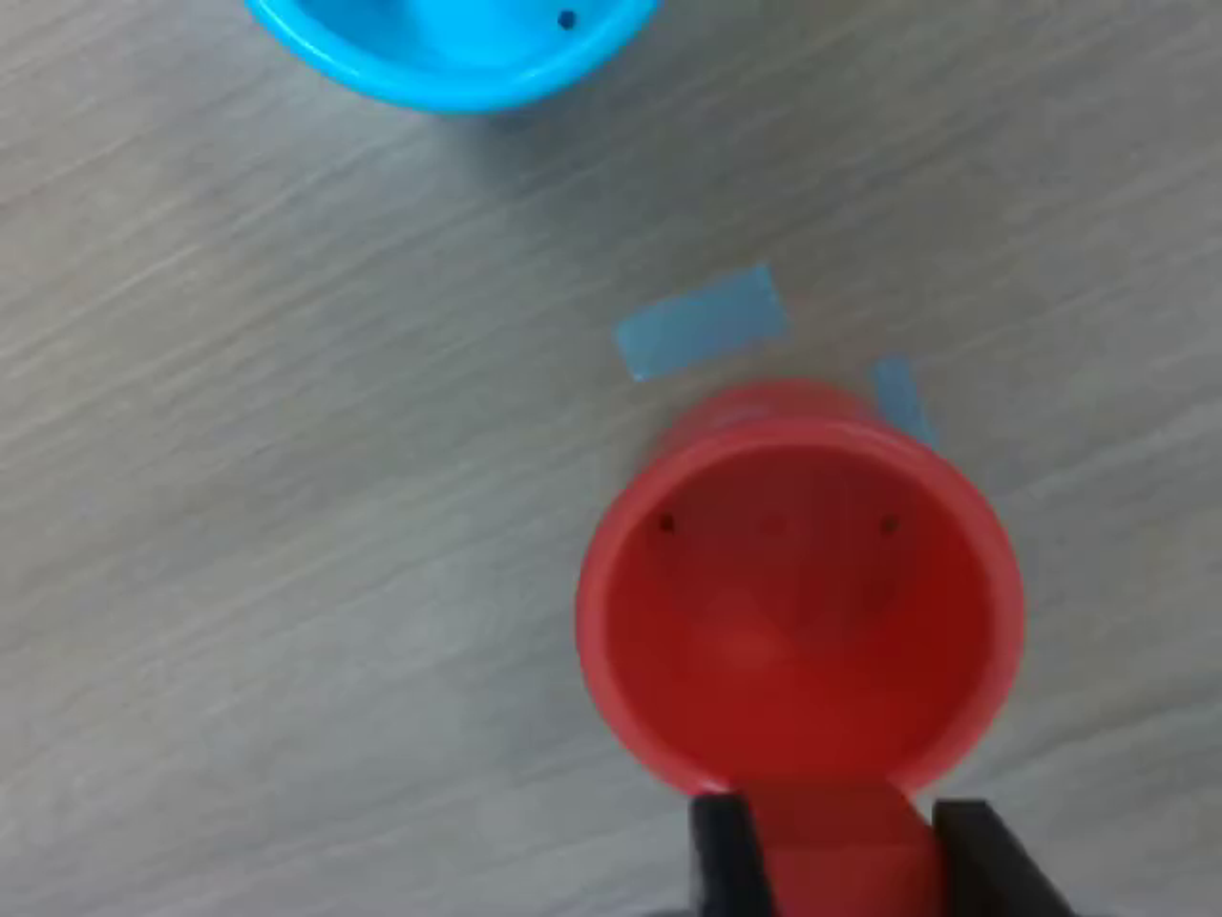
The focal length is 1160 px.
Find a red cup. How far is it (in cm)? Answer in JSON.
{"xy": [797, 585], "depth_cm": 32.0}
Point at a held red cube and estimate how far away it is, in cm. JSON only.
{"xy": [839, 853], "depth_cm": 14.7}
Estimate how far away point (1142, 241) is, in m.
0.292
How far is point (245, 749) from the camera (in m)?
0.357
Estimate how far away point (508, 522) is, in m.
0.328
